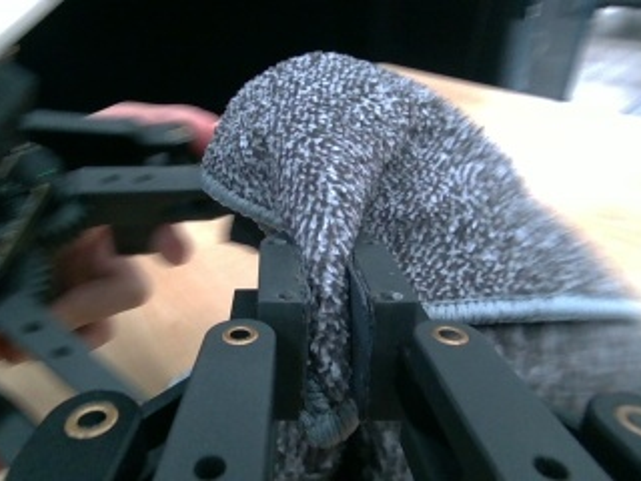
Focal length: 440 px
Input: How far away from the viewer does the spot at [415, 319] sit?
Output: 3.0 in
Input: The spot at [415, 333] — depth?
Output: 2.8 in
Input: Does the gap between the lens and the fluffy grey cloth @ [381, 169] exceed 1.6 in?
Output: yes
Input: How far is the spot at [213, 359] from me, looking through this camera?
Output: 2.4 in
